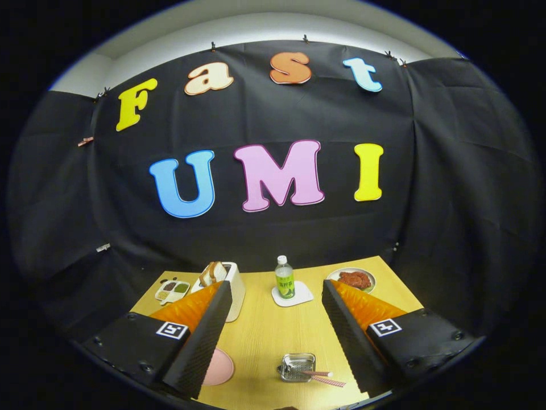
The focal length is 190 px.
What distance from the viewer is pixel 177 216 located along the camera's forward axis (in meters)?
0.792

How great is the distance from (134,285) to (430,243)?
1.729m

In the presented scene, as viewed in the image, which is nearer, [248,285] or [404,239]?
[248,285]

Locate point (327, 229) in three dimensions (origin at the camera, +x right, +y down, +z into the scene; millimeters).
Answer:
(253, 130, 826)

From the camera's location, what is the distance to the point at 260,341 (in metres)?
0.411

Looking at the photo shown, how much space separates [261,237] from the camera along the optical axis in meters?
0.829

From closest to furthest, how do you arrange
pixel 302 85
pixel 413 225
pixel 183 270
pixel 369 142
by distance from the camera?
pixel 302 85 < pixel 369 142 < pixel 413 225 < pixel 183 270

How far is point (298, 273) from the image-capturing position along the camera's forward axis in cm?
76.7

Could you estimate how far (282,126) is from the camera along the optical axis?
2.277 feet

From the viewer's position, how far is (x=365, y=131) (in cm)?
70.0

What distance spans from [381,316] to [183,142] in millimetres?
857

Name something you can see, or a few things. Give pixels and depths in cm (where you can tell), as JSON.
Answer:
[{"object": "bottle", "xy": [284, 277], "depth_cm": 55.3}, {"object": "wooden table", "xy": [263, 336], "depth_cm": 43.1}, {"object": "wire cutlery holder", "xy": [297, 365]}, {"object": "plate", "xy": [219, 368]}]

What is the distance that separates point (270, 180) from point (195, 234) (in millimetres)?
452

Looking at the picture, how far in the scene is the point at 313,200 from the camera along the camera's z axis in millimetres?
784

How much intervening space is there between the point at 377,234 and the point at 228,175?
0.799 m

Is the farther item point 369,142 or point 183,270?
point 183,270

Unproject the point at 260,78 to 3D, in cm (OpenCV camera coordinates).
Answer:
(-6.0, -62.6, 62.7)

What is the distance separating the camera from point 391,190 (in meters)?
0.780
